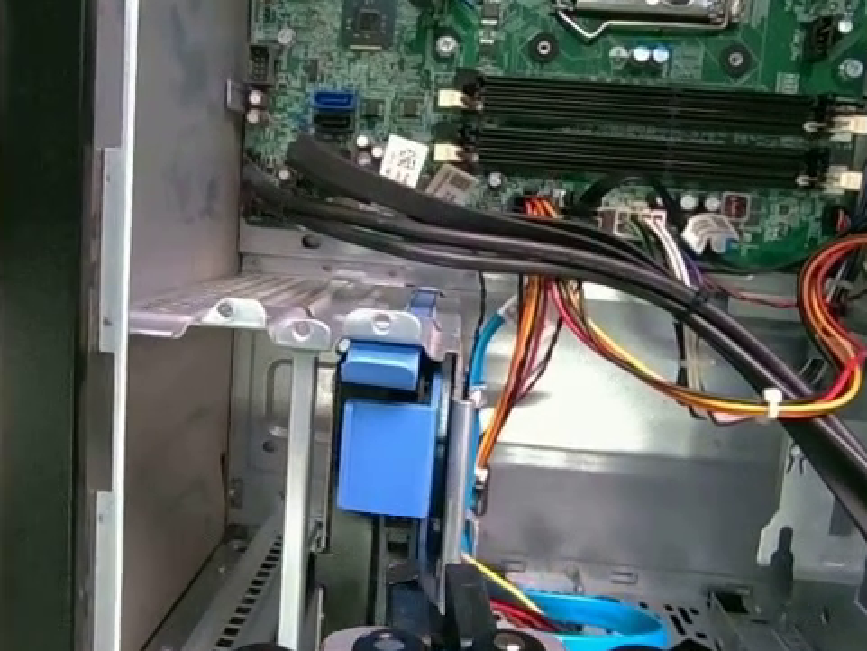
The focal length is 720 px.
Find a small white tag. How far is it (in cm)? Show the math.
Pixel: (402, 163)
Edges: (396, 182), (410, 139)
Size in pixels = sqrt((410 - 396)**2 + (182 - 139)**2) = 45 px
Actual size ~ 1.4 cm
Depth = focal length * actual size / size in pixels = 720 * 1.4 / 45 = 22.4 cm
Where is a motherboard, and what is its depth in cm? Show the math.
Pixel: (619, 36)
Edges: (251, 25), (866, 62)
Size in pixels = sqrt((866 - 251)**2 + (62 - 25)**2) = 616 px
Actual size ~ 24.6 cm
Depth = focal length * actual size / size in pixels = 720 * 24.6 / 616 = 28.8 cm
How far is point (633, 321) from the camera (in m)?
0.31
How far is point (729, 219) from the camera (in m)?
0.28
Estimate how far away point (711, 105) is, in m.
0.28
